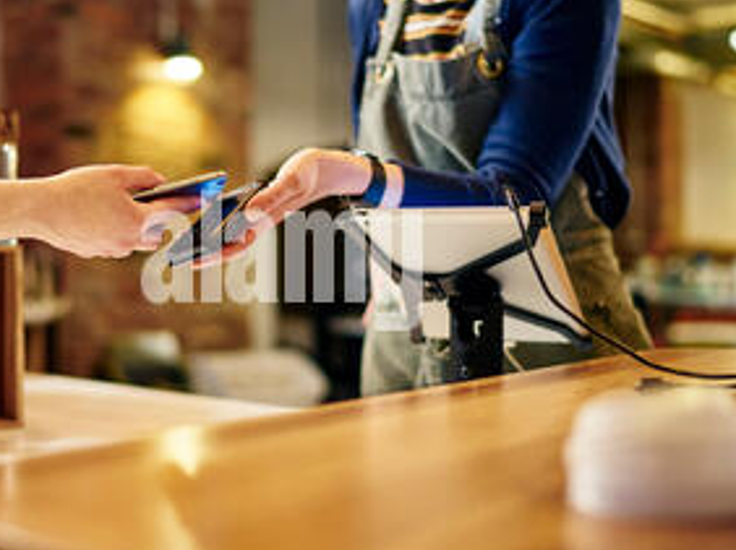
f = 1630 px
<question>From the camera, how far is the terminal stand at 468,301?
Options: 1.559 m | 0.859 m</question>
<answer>1.559 m</answer>
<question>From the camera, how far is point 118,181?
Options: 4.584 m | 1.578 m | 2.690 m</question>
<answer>1.578 m</answer>
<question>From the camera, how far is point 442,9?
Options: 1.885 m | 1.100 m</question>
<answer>1.885 m</answer>
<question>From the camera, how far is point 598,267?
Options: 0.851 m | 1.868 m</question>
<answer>1.868 m</answer>
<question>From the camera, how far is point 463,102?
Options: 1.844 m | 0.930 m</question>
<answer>1.844 m</answer>
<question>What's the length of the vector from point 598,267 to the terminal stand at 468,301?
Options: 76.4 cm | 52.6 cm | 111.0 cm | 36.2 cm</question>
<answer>36.2 cm</answer>
